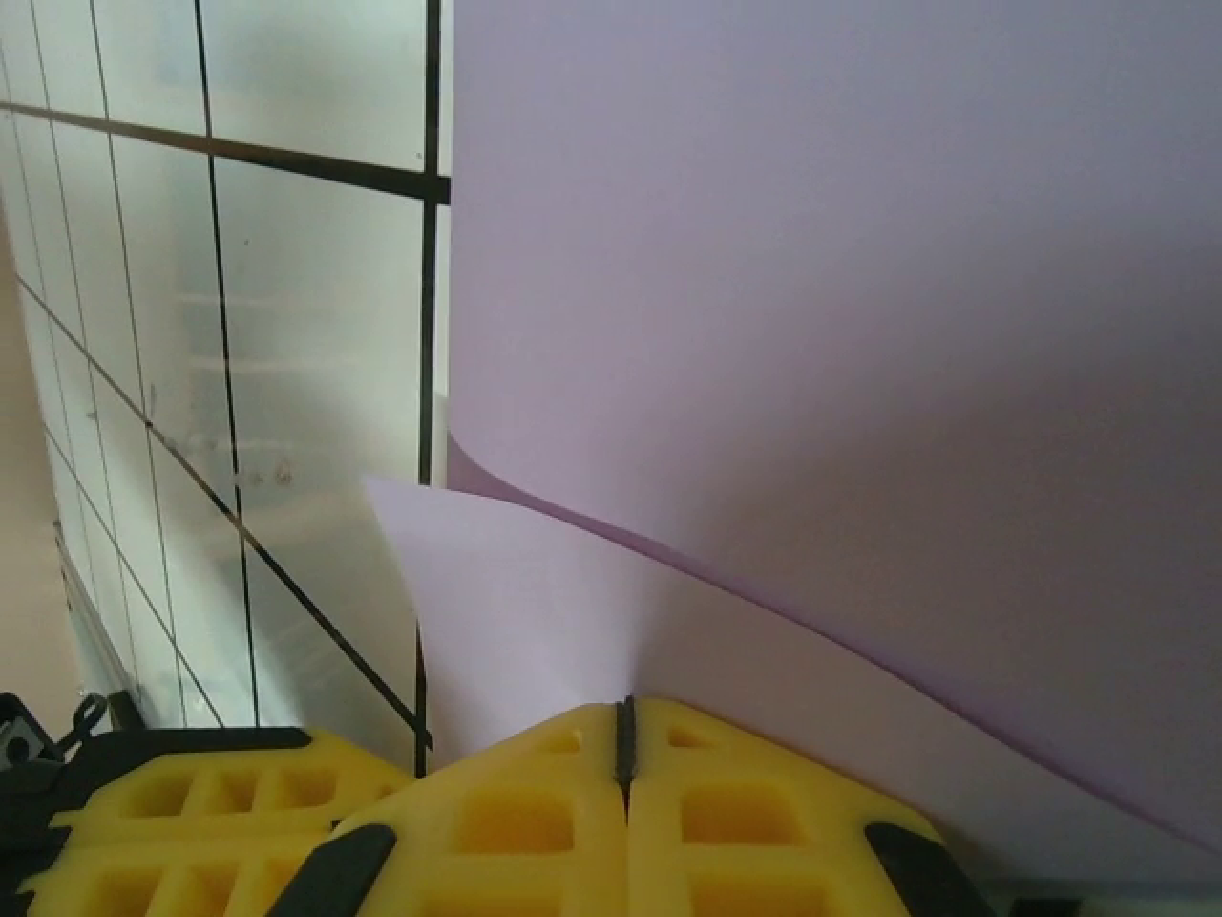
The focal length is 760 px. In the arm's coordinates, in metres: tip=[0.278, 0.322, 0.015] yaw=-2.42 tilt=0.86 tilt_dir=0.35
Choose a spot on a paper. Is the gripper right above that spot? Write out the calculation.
Paper: pixel (545, 619)
Where the gripper would land: (651, 732)
Offset right in the image ≈ -0.019 m
Offset up in the image ≈ 0.010 m
Image right, in the arm's axes = (cos(yaw), sin(yaw)) = (cos(-2.42), sin(-2.42)) = (-0.751, -0.661)
Image up, in the arm's axes = (-sin(yaw), cos(yaw)) = (0.661, -0.751)
Move = offset right × image right + offset up × image up = -0.019 × (-0.751, -0.661) + 0.010 × (0.661, -0.751) = (0.021, 0.005) m
New position = tip + move = (0.278, 0.322) + (0.021, 0.005) = (0.299, 0.327) m
Distance to move = √(0.021² + 0.005²) = 0.022 m
Lined up (within 0.02 m)? 0.022 ≥ 0.02, so no
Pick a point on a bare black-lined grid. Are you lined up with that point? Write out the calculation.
Bare black-lined grid: pixel (426, 186)
Where the gripper would land: (651, 732)
Offset right in the image ≈ -0.041 m
Offset up in the image ≈ 0.072 m
Image right, in the arm's axes = (cos(yaw), sin(yaw)) = (cos(-2.42), sin(-2.42)) = (-0.751, -0.661)
Image up, in the arm's axes = (-sin(yaw), cos(yaw)) = (0.661, -0.751)
Move = offset right × image right + offset up × image up = -0.041 × (-0.751, -0.661) + 0.072 × (0.661, -0.751) = (0.078, -0.027) m
New position = tip + move = (0.278, 0.322) + (0.078, -0.027) = (0.356, 0.295) m
Distance to move = √(0.078² + (-0.027)²) = 0.083 m
Lined up (within 0.02 m)? 0.083 ≥ 0.02, so no
